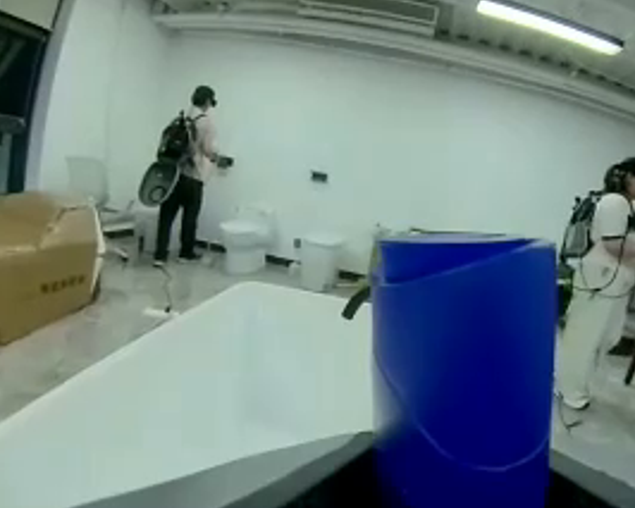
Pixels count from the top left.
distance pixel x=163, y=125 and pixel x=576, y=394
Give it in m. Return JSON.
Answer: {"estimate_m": 4.97}
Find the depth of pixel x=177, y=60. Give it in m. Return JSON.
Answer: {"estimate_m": 4.29}
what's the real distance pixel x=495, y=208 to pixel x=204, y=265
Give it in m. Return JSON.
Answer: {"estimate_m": 3.03}
